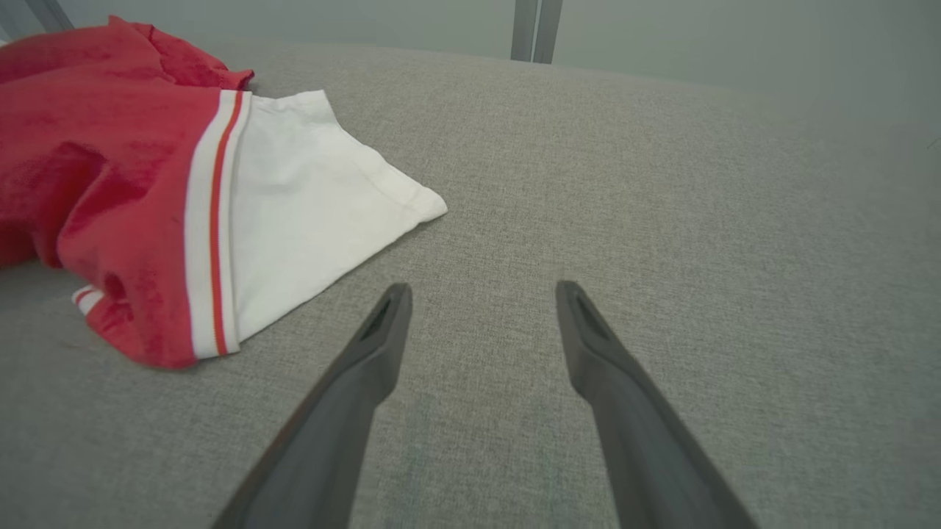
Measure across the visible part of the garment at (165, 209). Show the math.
Actual size: about 14.9 cm
Opposite edges: (87, 319), (249, 92)
Apparent size = sqrt((249 - 87)^2 + (319 - 92)^2) = 279 px
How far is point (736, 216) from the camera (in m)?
0.218
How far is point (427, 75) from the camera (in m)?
0.330
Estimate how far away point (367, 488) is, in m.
0.136
